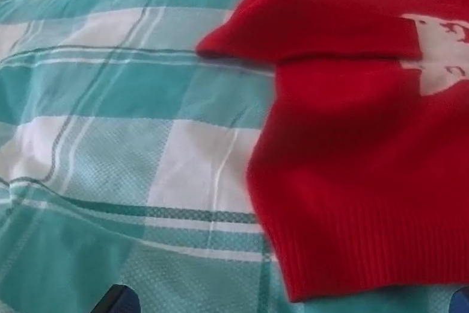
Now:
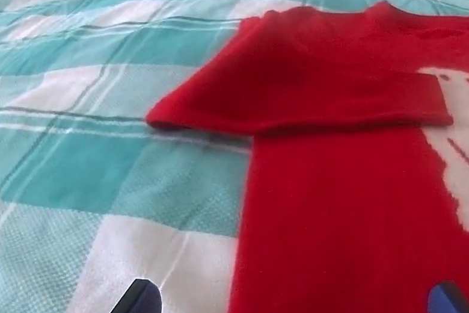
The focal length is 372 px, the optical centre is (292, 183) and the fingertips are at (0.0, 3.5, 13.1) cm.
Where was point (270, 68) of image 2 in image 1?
[288, 12]
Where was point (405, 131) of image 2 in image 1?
[386, 61]
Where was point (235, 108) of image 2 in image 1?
[262, 43]
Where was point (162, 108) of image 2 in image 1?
[206, 43]
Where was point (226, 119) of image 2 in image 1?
[256, 51]
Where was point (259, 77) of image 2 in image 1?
[279, 19]
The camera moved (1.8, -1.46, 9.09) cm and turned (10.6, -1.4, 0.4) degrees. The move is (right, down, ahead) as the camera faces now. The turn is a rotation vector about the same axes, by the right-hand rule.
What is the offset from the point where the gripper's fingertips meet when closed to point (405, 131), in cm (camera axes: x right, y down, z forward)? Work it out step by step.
In image 1: (386, 61)
Lens distortion: too large to triangulate
Depth by eye ≈ 24.6 cm
Right of the camera ≈ 7.8 cm
Down from the camera ≈ -3.5 cm
Offset = (right, down, depth) - fingertips = (7.8, -3.5, 24.6) - (0.0, 3.5, 13.1) = (7.8, -7.0, 11.5) cm
Is that point where the fingertips would close? no
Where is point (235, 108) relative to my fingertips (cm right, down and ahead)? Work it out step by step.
In image 1: (262, 43)
Lens distortion: small
Corrected for the turn = (262, 43) rotated by (-10.6, 1.4, -0.4) degrees = (272, 118)
Disparity in x = 272 - 235 = 37 px
Pixels from centre = 272 - 292 = -20 px
Depth = (focal length * move right - pixels from centre * move ahead) / disparity = (372 * 1.8 - (-20) * 9.09) / 37 = (669.6 - (-181.8)) / 37 = 851.4 / 37 = 23.0 cm
Right of the camera = (x - centre x) * depth / focal length = (235 - 292) * 23.0 / 372 = -3.5 cm
Down from the camera = (y - centre y) * depth / focal length = (108 - 183) * 23.0 / 372 = -4.6 cm
Offset = (right, down, depth) - fingertips = (-3.5, -4.6, 23.0) - (0.0, 3.5, 13.1) = (-3.5, -8.1, 9.9) cm
Is that point where the fingertips would close? no
